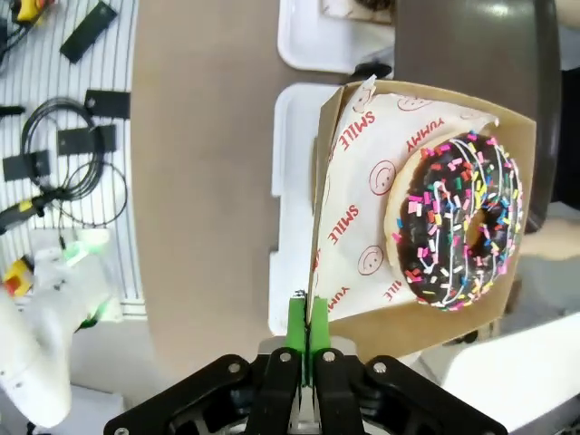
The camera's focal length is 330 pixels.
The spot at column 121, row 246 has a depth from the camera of 684mm.
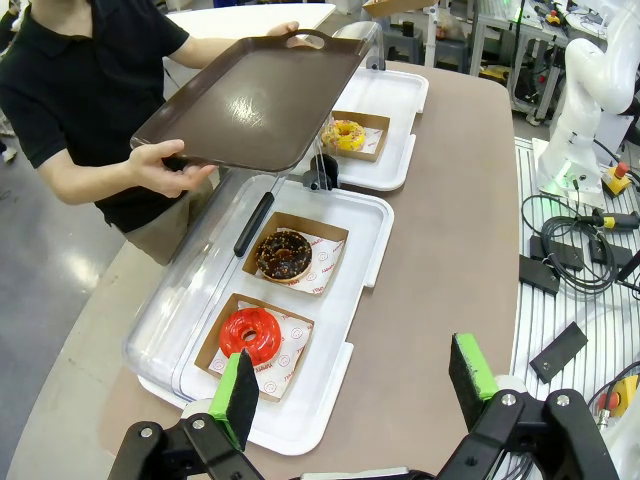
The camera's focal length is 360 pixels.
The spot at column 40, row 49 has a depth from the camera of 413mm.
